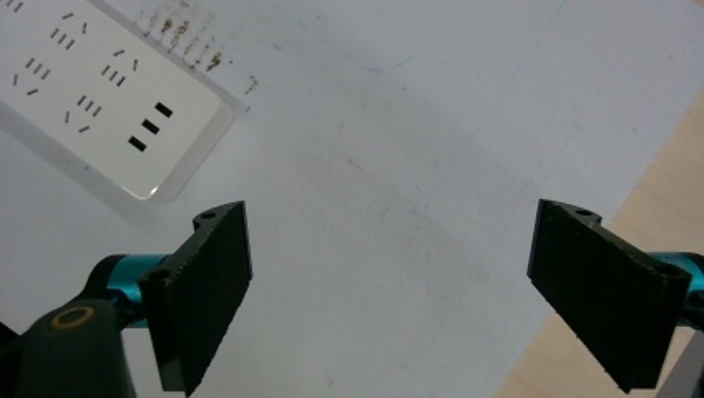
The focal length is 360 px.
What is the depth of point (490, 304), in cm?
26.5
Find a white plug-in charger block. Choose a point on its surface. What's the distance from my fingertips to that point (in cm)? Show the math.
Where the fingertips would meet: pixel (379, 219), depth ≈ 11.2 cm
White plug-in charger block: pixel (92, 85), depth ≈ 23.8 cm
Ahead = object depth - fingertip depth = 23.8 - 11.2 = 12.6 cm
Right of the fingertips ≈ -18.1 cm
Down from the fingertips ≈ -8.2 cm
Total distance = √(ahead² + right² + down²) = √(12.6² + (-18.1)² + (-8.2)²) = 23.5 cm
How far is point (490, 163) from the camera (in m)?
0.271
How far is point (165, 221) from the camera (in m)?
0.263
